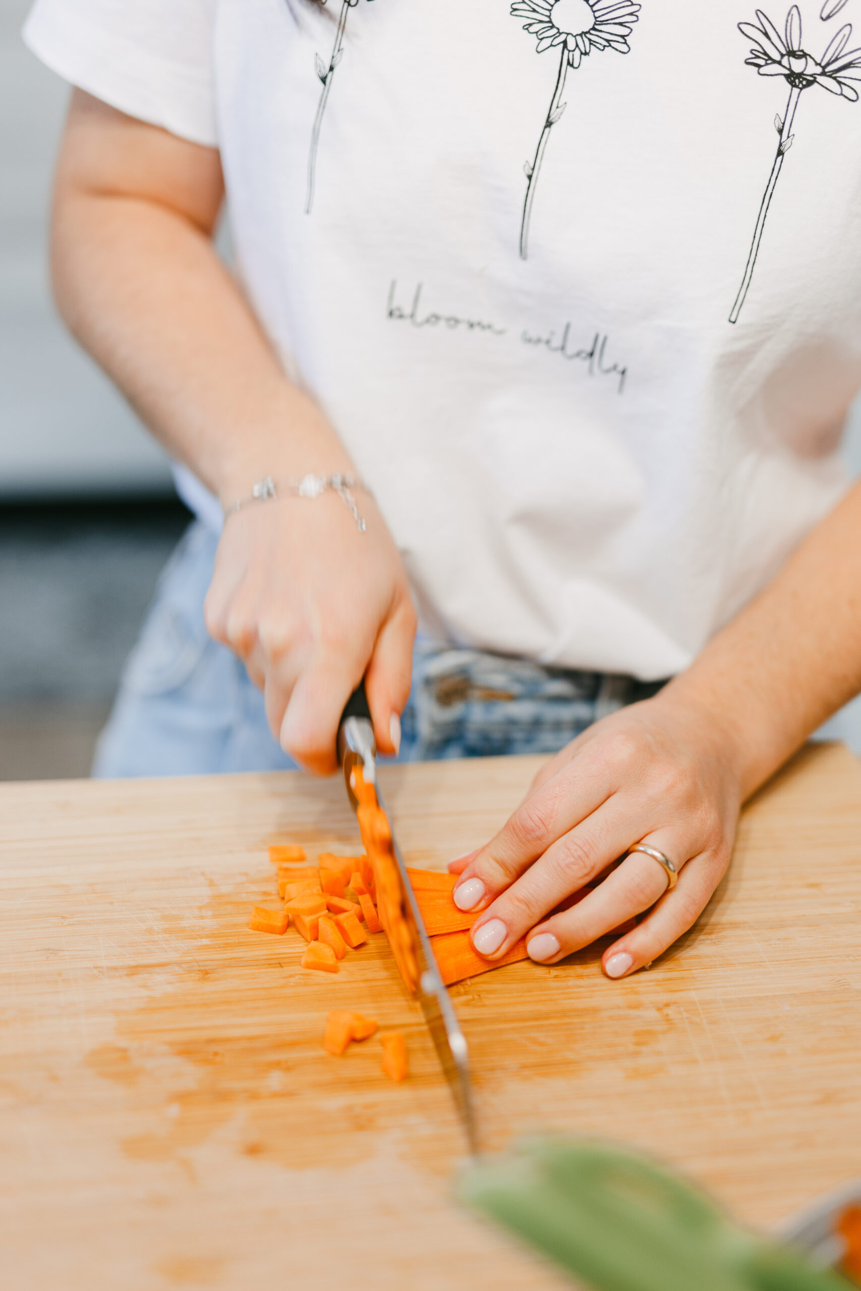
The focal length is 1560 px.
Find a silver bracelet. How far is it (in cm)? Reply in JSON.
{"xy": [308, 491], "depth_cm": 68.3}
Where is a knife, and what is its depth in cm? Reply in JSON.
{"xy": [423, 953], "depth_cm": 58.7}
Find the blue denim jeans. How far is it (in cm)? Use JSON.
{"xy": [229, 711], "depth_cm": 86.7}
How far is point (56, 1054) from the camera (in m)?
0.575
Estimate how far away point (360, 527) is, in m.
0.681
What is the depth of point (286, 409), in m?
0.719
